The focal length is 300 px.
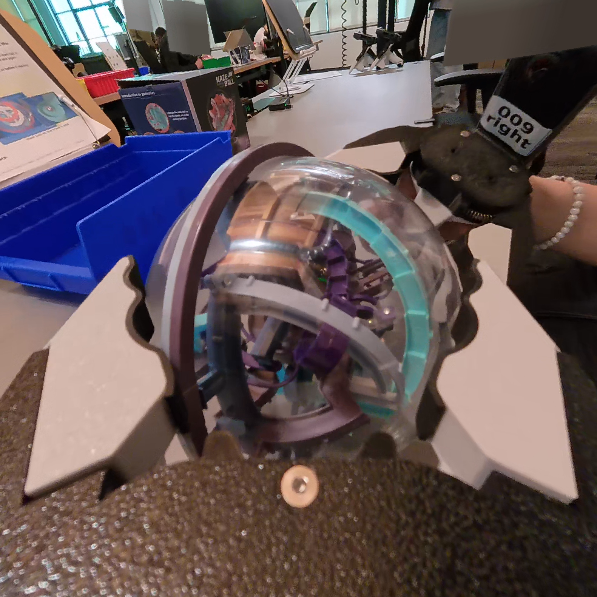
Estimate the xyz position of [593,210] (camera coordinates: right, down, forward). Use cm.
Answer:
(26.7, -8.1, 26.7)

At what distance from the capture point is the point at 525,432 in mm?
63

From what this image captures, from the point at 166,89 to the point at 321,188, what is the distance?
586 mm

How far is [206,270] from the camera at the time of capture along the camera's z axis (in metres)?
0.112

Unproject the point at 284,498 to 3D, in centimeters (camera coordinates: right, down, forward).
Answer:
(-0.2, 3.2, 5.2)

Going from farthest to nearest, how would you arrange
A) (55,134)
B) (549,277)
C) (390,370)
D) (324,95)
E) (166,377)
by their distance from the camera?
(324,95) > (55,134) > (549,277) > (390,370) > (166,377)

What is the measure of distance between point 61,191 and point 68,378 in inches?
19.01

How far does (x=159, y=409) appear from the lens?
0.068 m

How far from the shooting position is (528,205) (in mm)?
185

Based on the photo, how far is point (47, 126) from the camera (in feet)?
1.429

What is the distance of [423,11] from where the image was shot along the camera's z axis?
244.0 cm

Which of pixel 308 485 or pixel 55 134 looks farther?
pixel 55 134

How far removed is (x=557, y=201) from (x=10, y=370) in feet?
1.708

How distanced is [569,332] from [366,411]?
11.92 inches

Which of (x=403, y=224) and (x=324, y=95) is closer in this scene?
(x=403, y=224)

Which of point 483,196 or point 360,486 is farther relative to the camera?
point 483,196

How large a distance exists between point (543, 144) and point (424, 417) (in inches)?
7.81

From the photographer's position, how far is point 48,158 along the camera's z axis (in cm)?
42.1

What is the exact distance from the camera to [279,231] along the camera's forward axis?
11.6cm

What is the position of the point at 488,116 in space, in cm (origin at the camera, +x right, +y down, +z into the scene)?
(12.4, -11.9, 18.8)

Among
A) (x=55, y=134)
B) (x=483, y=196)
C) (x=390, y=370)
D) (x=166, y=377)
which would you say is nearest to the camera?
(x=166, y=377)

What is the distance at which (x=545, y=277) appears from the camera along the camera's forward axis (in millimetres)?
357

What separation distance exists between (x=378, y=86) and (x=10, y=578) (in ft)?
4.664
